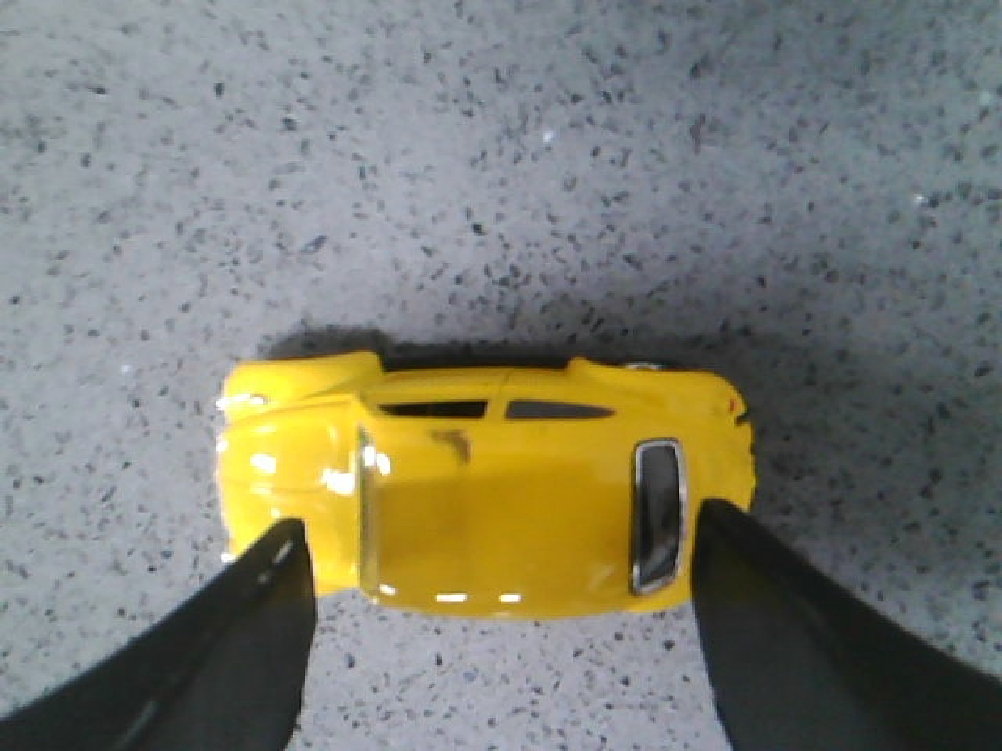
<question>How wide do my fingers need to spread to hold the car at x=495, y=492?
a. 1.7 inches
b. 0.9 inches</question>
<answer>a.</answer>
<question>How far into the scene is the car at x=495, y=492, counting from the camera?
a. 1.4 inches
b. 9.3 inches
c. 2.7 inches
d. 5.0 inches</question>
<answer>d.</answer>
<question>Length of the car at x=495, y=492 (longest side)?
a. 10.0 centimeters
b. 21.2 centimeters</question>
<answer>a.</answer>
